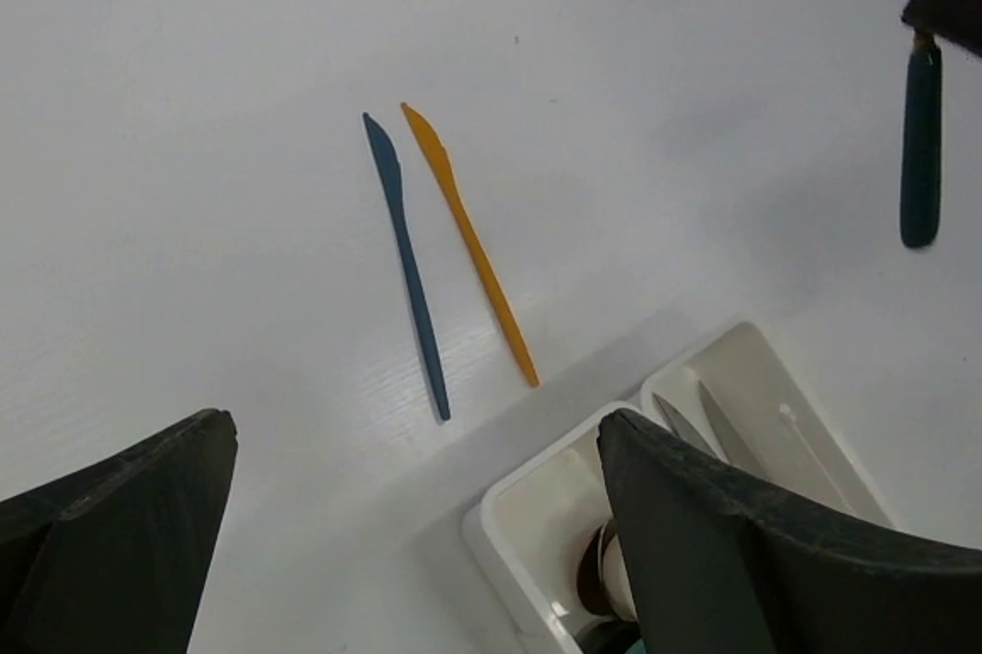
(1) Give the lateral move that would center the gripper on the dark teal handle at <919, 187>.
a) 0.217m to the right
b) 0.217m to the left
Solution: a
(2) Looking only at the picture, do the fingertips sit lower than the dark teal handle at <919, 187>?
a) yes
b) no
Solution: a
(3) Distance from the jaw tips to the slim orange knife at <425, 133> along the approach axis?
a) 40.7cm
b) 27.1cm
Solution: b
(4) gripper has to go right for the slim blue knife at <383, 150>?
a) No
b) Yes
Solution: a
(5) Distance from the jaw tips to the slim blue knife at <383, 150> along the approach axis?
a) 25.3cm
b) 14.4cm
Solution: a
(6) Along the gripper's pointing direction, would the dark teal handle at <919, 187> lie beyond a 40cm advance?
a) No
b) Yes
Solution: a
